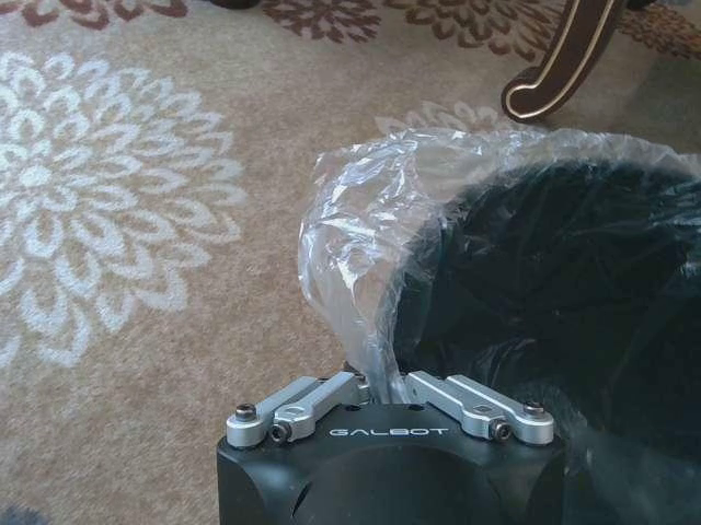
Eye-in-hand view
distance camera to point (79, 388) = 376mm
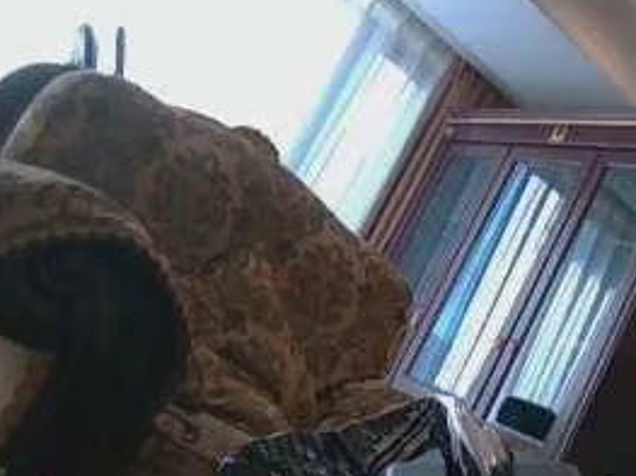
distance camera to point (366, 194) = 4570mm
